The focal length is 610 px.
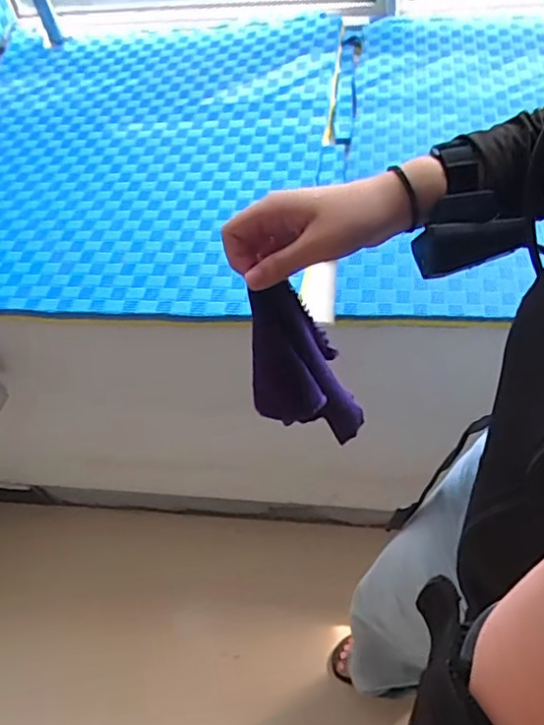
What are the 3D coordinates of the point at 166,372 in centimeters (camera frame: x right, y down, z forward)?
(-15.9, 1.5, 93.3)

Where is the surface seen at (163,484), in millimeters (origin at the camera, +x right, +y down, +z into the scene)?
(-222, 252, 1265)

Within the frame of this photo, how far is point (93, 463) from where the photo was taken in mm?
1239

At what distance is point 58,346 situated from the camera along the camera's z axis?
0.928 metres

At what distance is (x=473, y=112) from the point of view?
1005mm

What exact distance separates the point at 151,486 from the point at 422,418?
62.9 centimetres

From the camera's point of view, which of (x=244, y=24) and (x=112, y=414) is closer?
(x=112, y=414)

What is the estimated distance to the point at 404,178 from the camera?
39.4 centimetres

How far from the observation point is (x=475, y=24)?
113.9 cm

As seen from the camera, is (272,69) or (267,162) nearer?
(267,162)

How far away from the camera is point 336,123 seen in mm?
1051

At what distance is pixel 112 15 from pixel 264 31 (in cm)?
42.1

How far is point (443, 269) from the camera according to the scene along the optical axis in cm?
38.7

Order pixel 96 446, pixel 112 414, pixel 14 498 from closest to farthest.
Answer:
1. pixel 112 414
2. pixel 96 446
3. pixel 14 498

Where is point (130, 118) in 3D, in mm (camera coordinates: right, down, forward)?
(-261, -451, 1141)

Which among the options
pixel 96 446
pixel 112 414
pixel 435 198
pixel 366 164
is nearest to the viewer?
pixel 435 198

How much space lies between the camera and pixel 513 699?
0.480 feet

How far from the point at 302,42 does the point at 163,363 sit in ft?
2.269

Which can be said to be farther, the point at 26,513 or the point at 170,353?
the point at 26,513

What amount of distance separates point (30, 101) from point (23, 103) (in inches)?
0.54

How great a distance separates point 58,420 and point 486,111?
916 mm

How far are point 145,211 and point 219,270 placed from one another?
0.194 m

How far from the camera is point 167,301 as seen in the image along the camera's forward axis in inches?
33.23
